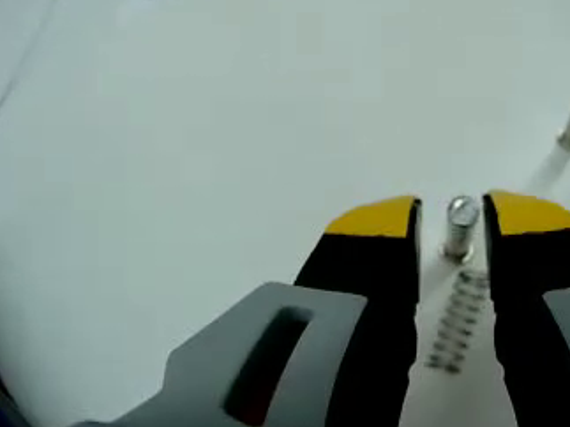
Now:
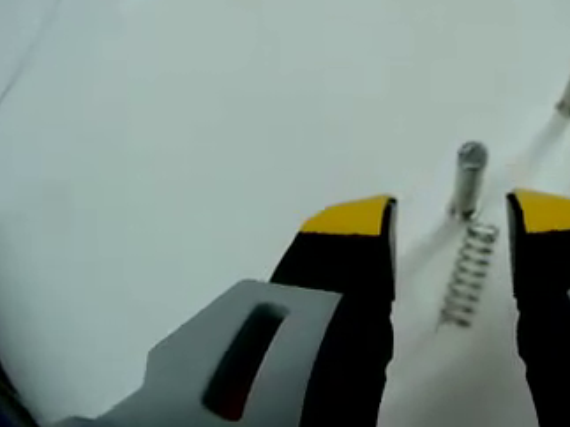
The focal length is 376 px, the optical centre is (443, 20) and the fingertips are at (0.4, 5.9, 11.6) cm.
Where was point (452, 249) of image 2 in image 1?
[445, 293]
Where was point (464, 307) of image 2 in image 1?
[455, 354]
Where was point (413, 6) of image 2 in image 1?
[412, 24]
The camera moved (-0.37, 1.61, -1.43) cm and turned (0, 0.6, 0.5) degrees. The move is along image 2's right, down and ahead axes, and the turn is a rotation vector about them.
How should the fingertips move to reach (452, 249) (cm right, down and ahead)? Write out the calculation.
Same point in image 1: (445, 293)
Lens distortion: too large to triangulate
Depth ~ 15.4 cm
Right of the camera ~ 0.4 cm
Down from the camera ~ 10.8 cm
From the fingertips = (right, down, depth) - fingertips = (0.4, 10.8, 15.4) - (0.4, 5.9, 11.6) = (0.0, 4.9, 3.8) cm
Is that point where the fingertips would close? no
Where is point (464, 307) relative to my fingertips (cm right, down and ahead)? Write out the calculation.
Same point in image 1: (455, 354)
Lens distortion: too large to triangulate
Depth ~ 13.0 cm
Right of the camera ~ 0.9 cm
Down from the camera ~ 12.6 cm
From the fingertips = (right, down, depth) - fingertips = (0.9, 12.6, 13.0) - (0.4, 5.9, 11.6) = (0.5, 6.7, 1.4) cm
Is that point where the fingertips would close? no
